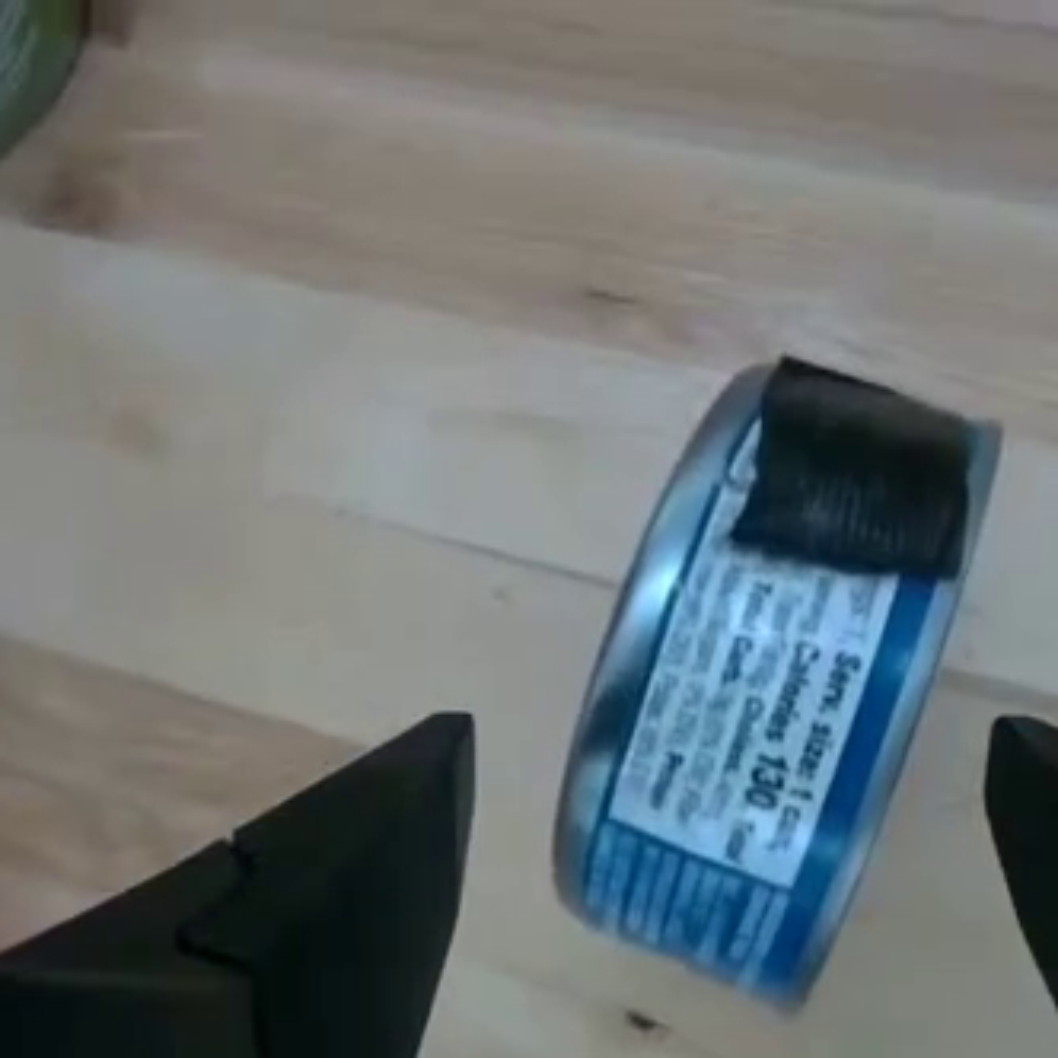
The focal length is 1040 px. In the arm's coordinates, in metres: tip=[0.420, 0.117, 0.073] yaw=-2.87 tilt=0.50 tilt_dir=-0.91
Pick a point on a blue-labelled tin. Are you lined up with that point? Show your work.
Blue-labelled tin: at (779, 689)
Spot straight below the gripper: (734, 754)
Gap right in the image ≈ 0.004 m
Gap up in the image ≈ 0.007 m
Image right, in the arm's axes = (cos(yaw), sin(yaw)) = (cos(-2.87), sin(-2.87)) = (-0.963, -0.268)
Image up, in the arm's axes = (-sin(yaw), cos(yaw)) = (0.268, -0.963)
Move = gap right · image right + gap up · image up = 0.004 · (-0.963, -0.268) + 0.007 · (0.268, -0.963) = (-0.002, -0.008) m
Target = tip + move = (0.420, 0.117) + (-0.002, -0.008) = (0.418, 0.109) m
Distance to move = √((-0.002)² + (-0.008)²) = 0.008 m
Lined up (within 0.02 m)? 0.008 < 0.02, so yes
